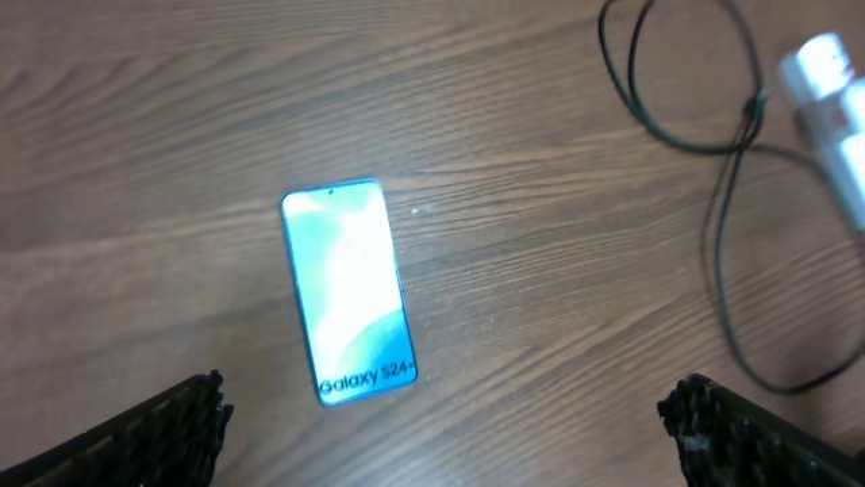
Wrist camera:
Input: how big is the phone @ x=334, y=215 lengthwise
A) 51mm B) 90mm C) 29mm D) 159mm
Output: D)
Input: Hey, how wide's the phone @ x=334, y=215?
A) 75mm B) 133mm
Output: A)
